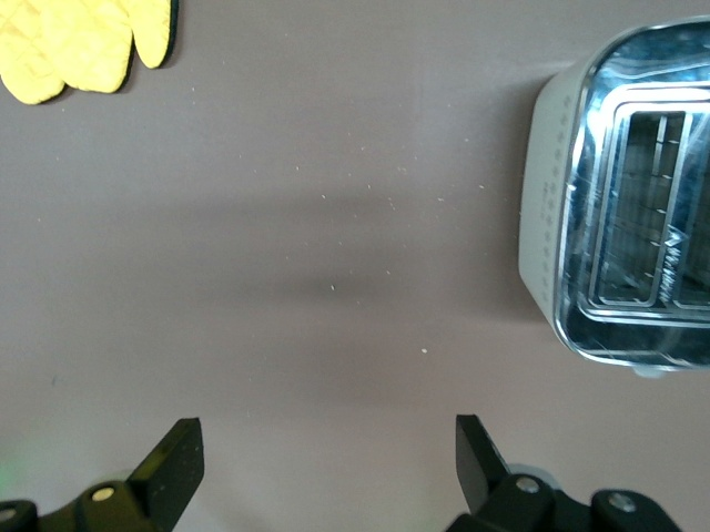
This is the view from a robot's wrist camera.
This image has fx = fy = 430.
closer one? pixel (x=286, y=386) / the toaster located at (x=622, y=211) the toaster located at (x=622, y=211)
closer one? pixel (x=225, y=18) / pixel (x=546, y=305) pixel (x=546, y=305)
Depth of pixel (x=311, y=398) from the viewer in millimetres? Around 601 millimetres.
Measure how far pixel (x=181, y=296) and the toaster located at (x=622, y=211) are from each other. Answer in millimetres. Roughly 528 millimetres.
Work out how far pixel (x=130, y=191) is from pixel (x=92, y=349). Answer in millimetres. That's roughly 260 millimetres.
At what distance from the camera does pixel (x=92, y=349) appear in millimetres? Roughly 646 millimetres from the viewpoint.
